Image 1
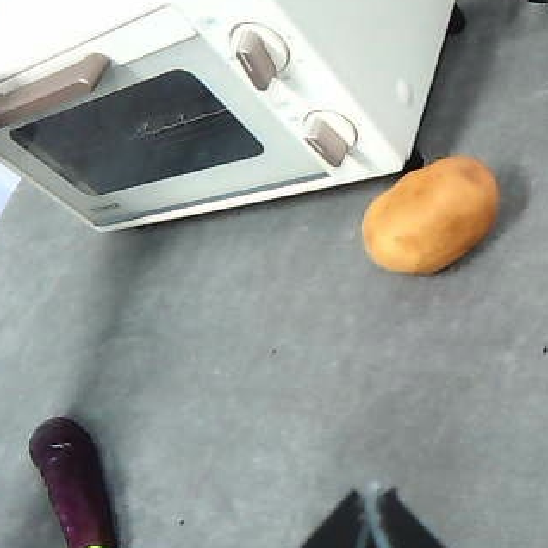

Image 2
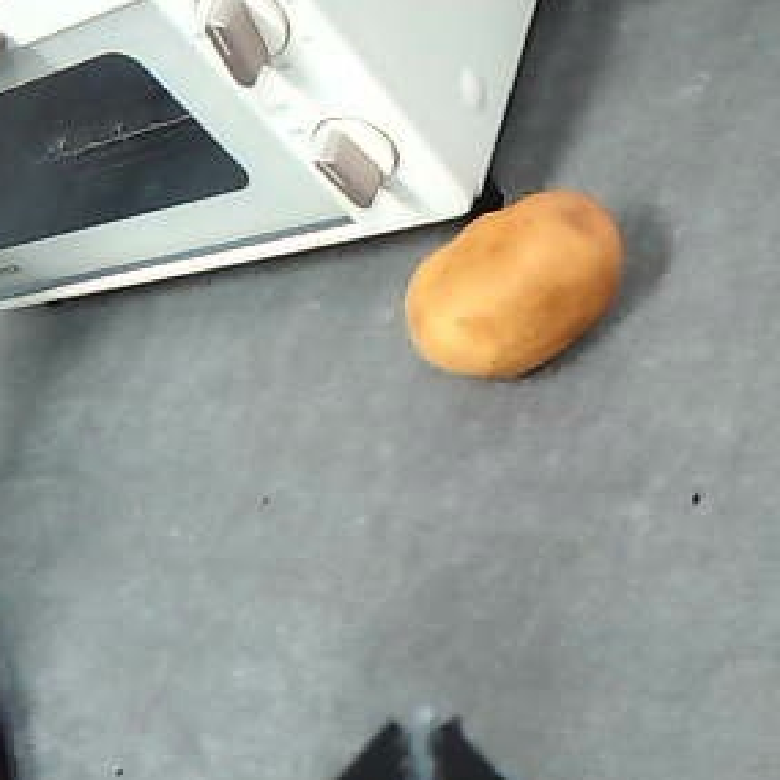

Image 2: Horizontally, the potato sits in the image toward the right.
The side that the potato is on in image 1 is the right.
